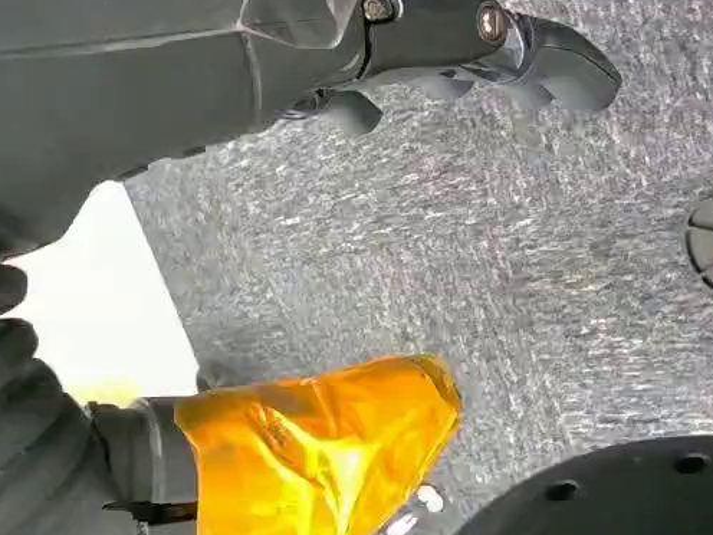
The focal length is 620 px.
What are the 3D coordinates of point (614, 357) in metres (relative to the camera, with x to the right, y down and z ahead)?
(0.295, 0.104, 0.672)

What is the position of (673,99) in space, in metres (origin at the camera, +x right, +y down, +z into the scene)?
(0.296, -0.157, 0.533)

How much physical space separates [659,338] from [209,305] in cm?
83.9

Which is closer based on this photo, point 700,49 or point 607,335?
point 700,49

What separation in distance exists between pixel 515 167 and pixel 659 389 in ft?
0.976

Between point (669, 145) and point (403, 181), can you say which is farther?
point (403, 181)

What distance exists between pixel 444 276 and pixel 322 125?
0.871 ft

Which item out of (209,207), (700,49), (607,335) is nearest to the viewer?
(700,49)

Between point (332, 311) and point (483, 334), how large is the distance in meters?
0.275

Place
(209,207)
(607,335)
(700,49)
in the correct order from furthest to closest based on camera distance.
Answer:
(209,207) > (607,335) > (700,49)

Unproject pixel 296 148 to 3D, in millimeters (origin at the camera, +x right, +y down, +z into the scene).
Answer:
(-82, -170, 902)

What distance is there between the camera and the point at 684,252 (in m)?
0.575

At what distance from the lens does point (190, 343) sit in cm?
132.5

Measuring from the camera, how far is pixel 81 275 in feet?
3.956

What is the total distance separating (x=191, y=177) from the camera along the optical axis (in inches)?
43.30

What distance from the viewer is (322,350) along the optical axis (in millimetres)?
1036

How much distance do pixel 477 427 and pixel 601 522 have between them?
758 mm

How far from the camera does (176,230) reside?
1.197 m

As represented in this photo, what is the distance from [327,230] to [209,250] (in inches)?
12.30

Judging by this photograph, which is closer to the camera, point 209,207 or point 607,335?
point 607,335

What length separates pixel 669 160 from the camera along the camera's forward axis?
55.4 cm

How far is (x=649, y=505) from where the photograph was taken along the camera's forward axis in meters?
0.132

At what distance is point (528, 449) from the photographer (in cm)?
81.5
